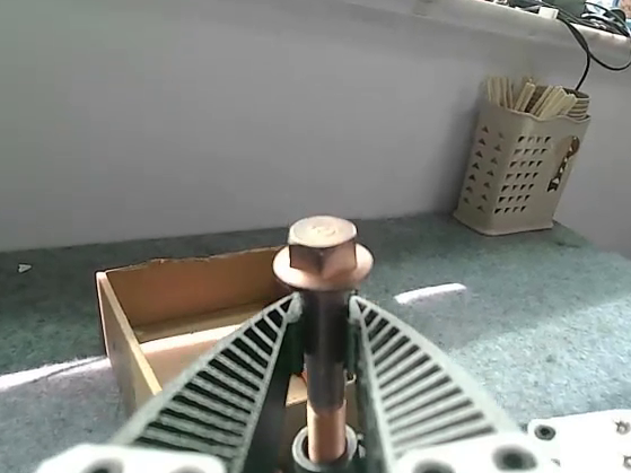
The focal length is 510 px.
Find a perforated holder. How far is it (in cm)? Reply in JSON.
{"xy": [522, 157], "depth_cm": 62.6}
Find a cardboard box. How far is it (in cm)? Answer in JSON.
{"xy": [166, 309], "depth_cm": 37.1}
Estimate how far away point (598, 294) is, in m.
0.55
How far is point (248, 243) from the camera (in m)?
0.51
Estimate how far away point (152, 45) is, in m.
0.42
